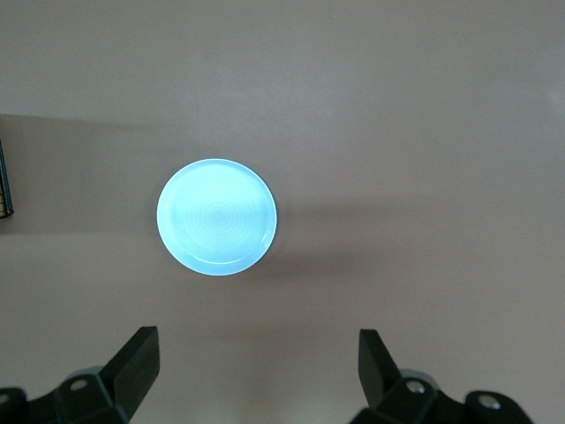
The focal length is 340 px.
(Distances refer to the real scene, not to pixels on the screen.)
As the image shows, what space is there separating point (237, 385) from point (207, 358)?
7.3cm

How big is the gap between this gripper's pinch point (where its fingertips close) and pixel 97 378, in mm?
74

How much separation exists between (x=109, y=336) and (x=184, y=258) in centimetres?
19.9

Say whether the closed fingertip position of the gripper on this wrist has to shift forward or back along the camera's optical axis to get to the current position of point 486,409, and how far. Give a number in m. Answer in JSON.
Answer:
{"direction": "back", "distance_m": 0.071}

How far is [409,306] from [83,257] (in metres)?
0.542

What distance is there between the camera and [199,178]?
20.58 inches

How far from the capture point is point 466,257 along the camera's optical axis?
0.561 metres

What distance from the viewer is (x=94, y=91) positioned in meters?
0.502

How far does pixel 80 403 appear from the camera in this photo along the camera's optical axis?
0.321 ft

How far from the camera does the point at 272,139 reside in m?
0.521

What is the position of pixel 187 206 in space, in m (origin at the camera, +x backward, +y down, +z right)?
(-0.531, -0.011, -0.151)

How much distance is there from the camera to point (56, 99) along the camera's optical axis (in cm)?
50.2

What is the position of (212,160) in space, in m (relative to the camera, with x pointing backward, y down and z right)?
(-0.515, -0.080, -0.109)

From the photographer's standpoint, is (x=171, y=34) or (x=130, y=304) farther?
(x=130, y=304)

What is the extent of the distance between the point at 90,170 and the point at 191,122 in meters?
0.173

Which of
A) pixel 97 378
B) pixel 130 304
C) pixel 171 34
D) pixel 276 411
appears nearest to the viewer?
pixel 97 378

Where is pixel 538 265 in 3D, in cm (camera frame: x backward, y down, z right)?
(-56.6, 8.7, 42.5)

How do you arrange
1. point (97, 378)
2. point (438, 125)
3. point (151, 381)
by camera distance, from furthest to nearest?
point (438, 125), point (151, 381), point (97, 378)

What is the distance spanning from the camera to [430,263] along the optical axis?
0.562 meters

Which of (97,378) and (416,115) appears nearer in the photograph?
(97,378)

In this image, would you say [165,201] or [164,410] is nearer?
[165,201]

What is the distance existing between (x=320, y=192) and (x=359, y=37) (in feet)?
0.767

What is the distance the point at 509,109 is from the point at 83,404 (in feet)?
2.042

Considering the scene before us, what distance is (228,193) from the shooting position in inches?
20.83

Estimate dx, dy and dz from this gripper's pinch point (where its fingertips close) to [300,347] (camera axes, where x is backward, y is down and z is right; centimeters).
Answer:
(-41.8, 16.9, 3.8)

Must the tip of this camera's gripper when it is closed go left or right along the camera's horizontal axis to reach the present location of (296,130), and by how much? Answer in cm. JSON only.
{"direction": "right", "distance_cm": 2.8}

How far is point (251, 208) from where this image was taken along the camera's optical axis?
532mm
